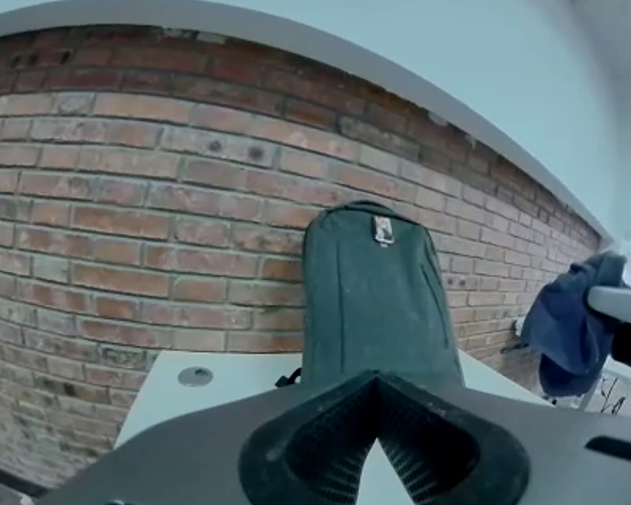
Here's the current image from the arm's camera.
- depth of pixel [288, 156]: 50 centimetres.
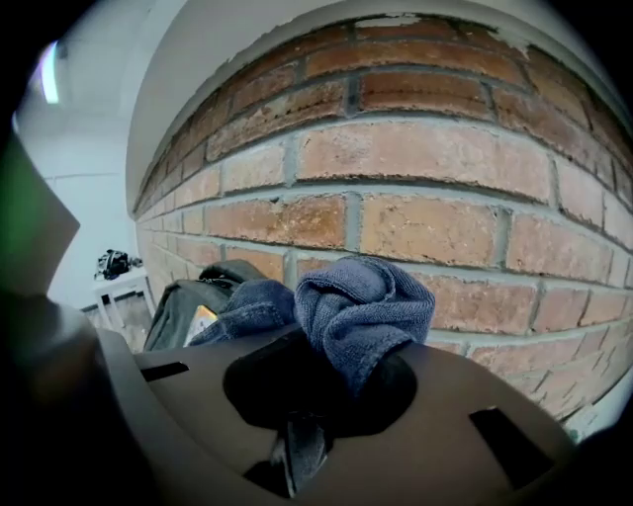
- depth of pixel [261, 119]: 13 centimetres.
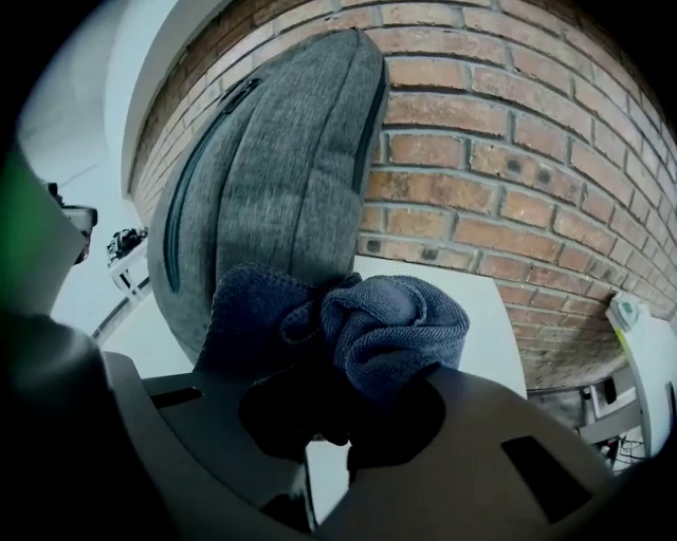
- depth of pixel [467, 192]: 20 centimetres.
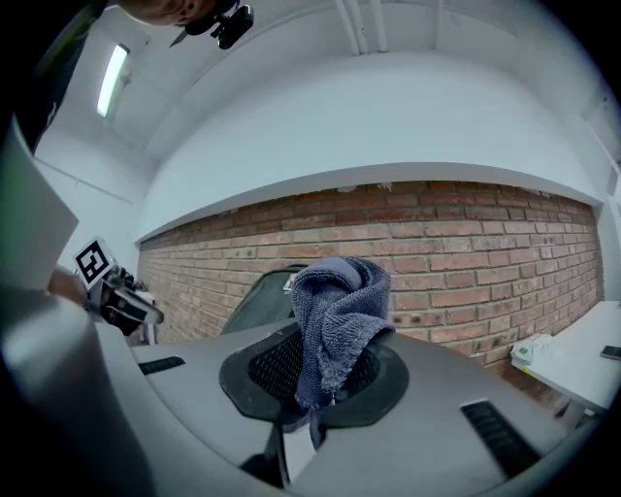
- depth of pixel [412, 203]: 46 centimetres.
